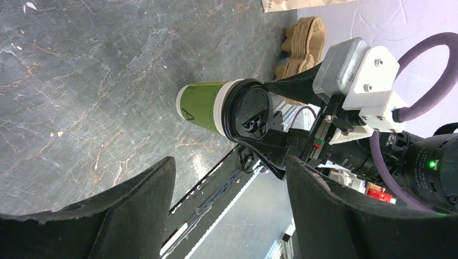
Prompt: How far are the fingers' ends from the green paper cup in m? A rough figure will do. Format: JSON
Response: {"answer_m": 0.20}

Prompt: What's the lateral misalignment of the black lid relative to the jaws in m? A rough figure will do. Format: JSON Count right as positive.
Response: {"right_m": 0.02}

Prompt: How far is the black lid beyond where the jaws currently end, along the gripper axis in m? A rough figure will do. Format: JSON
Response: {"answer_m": 0.13}

